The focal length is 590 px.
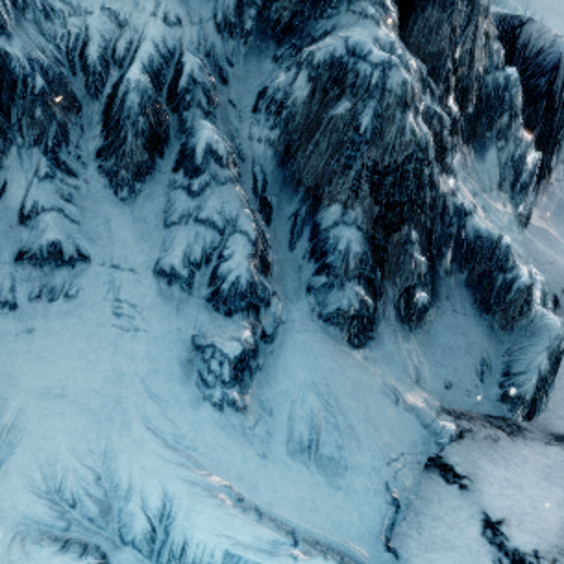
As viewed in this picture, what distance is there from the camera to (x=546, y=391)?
709cm

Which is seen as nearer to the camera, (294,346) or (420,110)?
(294,346)

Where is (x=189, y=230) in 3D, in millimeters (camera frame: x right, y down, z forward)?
(-876, -467, 5472)

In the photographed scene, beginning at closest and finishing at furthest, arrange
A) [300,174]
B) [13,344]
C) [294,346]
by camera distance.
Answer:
[13,344] → [294,346] → [300,174]

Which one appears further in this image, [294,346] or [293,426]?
[294,346]

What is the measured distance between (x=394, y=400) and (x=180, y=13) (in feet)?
15.2

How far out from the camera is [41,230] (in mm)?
4924

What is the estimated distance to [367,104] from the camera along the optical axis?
6.05 m

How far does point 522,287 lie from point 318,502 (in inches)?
149

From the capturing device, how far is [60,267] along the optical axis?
494 centimetres

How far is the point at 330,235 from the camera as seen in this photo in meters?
6.06

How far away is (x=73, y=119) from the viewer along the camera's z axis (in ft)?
17.9

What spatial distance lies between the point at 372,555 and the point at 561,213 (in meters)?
9.17

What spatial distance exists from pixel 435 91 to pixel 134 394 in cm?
527

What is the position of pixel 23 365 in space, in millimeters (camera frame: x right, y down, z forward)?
(-2015, 652, 4387)

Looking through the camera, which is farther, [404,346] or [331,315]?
[404,346]

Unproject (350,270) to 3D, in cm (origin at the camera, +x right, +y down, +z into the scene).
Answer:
(66, -9, 603)

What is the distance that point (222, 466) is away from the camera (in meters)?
4.46

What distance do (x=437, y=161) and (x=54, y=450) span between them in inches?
209

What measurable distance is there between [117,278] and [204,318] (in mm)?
838

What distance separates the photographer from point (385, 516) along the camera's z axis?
16.0 feet

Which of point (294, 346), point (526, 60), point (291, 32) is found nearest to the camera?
point (294, 346)

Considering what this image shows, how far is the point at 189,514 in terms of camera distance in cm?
392
